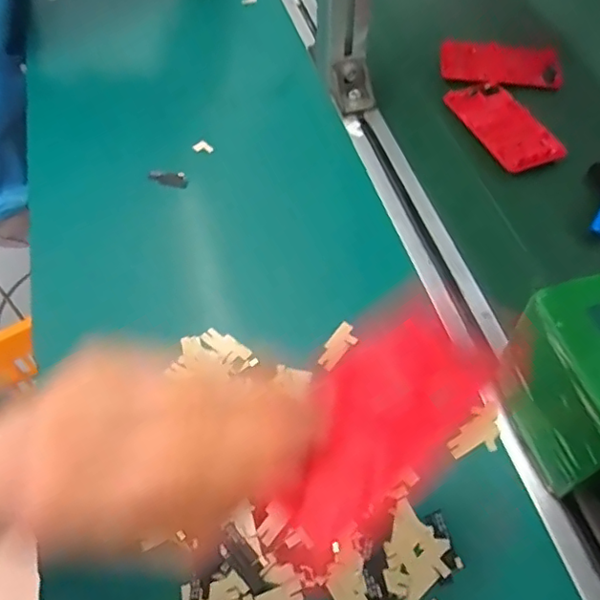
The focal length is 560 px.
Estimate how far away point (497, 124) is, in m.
0.53
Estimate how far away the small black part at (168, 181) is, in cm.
52.7
